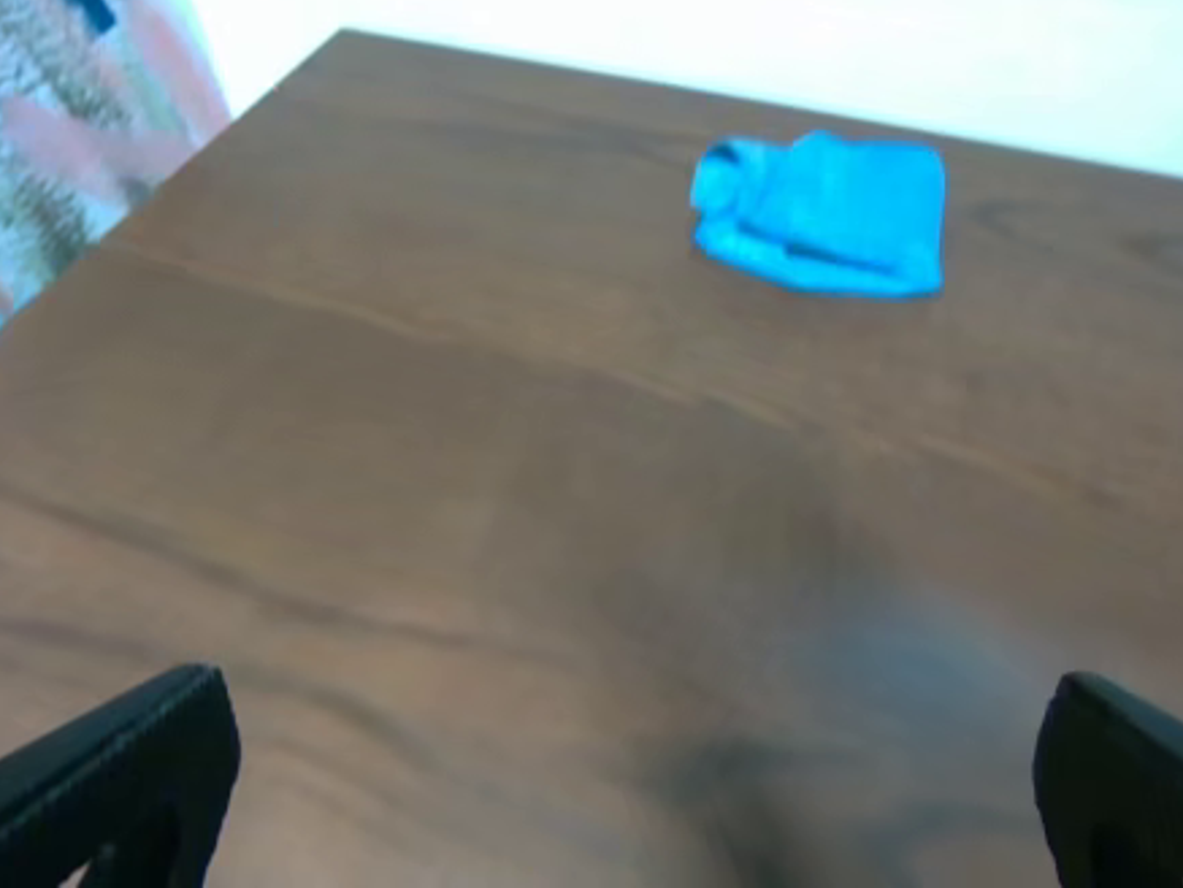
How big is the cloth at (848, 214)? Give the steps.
Actual size ≈ 16.6 cm
Edge pixels: (699, 210), (939, 218)
Size in the image = √((939 − 699)² + (218 − 210)²) = 240 px
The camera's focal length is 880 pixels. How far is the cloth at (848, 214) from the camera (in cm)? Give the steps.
Distance from the camera = focal length × actual size / size in the image = 880 × 16.6 / 240 = 60.9 cm
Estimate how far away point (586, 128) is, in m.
0.734
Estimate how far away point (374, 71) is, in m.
0.794
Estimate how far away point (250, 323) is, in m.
0.579
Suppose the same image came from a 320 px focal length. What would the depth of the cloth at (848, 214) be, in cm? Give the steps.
Distance from the camera = focal length × actual size / size in the image = 320 × 16.6 / 240 = 22.1 cm
